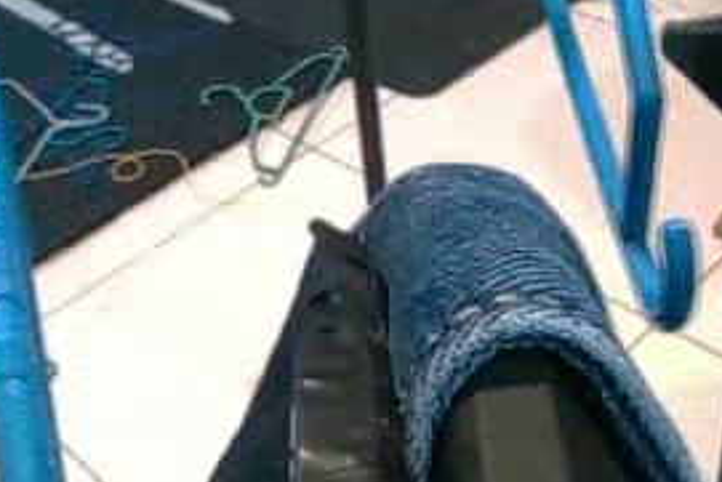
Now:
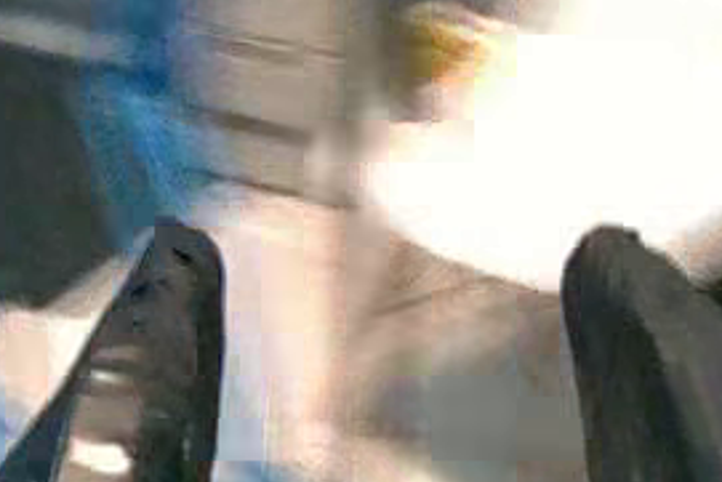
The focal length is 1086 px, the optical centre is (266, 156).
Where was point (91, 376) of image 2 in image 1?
on the gripper
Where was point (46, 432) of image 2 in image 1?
on the gripper
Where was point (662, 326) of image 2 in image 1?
on the gripper
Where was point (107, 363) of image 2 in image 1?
on the gripper
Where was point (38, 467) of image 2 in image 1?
on the gripper
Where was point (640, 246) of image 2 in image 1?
on the gripper
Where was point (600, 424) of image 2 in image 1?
on the gripper
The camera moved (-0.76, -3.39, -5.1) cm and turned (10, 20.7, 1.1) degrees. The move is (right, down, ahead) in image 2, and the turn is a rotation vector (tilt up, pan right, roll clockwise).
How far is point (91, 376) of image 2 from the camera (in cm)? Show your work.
In image 1: it moves with the camera, so can't triangulate
Depth by eye ≈ 7.8 cm
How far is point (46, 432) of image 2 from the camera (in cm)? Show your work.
In image 1: it moves with the camera, so can't triangulate
Depth by eye ≈ 7.5 cm
